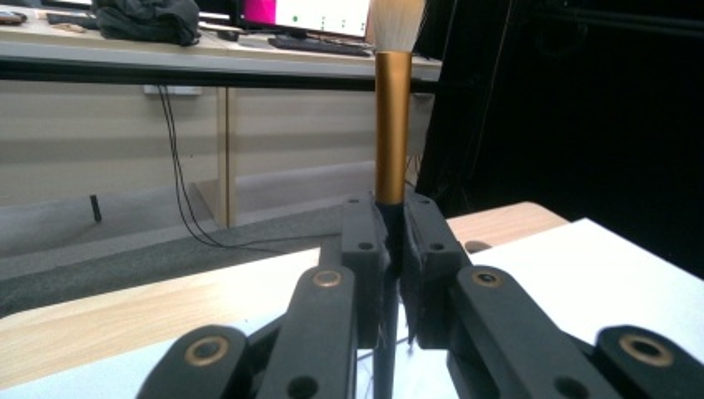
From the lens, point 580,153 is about 123.6cm away.
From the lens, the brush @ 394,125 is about 9.4cm away.
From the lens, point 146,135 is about 119.5cm away.
